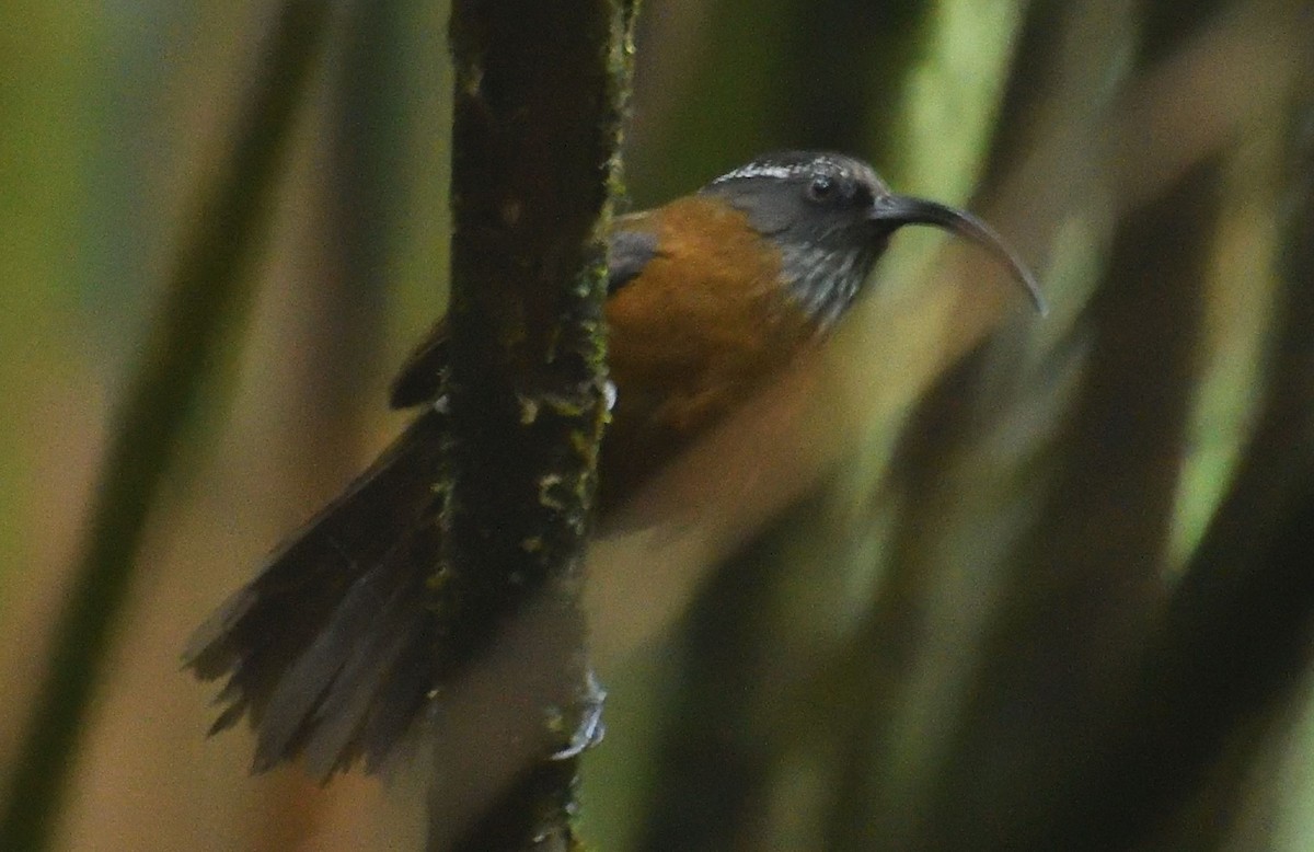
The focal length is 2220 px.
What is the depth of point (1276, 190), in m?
0.454
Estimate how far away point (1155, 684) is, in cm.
44.8
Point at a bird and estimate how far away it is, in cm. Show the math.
Pixel: (669, 388)
Endpoints: (216, 729), (879, 177)
Span in the image = sqrt((879 - 216)^2 + (729 - 177)^2) = 863 px
Physical span ≈ 17.5 cm
Depth = focal length * physical span / span in the image = 2220 * 17.5 / 863 = 45.0 cm
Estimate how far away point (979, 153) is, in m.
0.473
